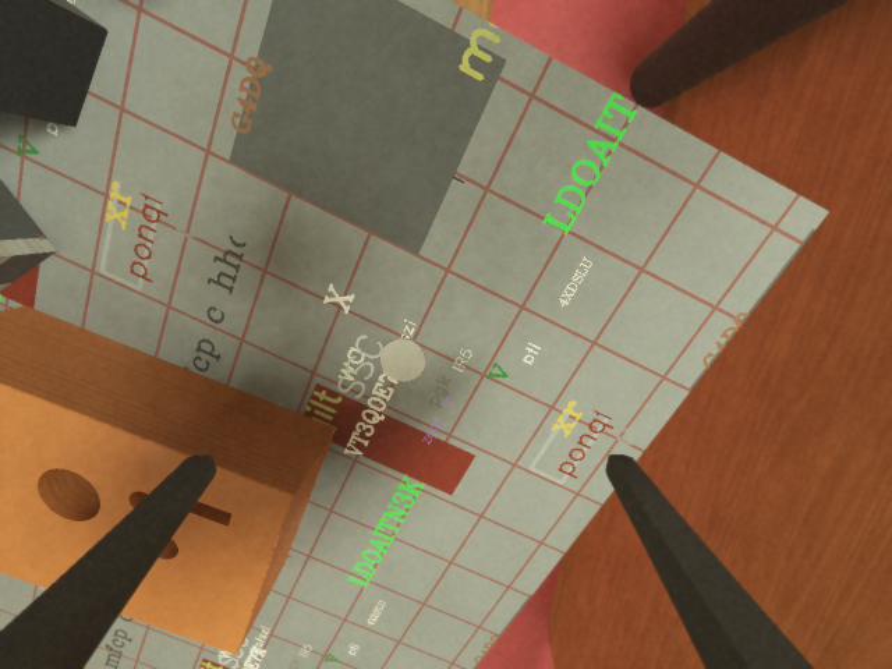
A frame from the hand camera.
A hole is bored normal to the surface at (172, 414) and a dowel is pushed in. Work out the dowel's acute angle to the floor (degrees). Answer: 0 degrees
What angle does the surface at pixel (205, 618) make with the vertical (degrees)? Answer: 90 degrees
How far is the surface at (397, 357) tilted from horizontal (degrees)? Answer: 0 degrees
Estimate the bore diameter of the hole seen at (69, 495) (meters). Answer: 0.03 metres
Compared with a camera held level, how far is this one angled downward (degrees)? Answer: 72 degrees
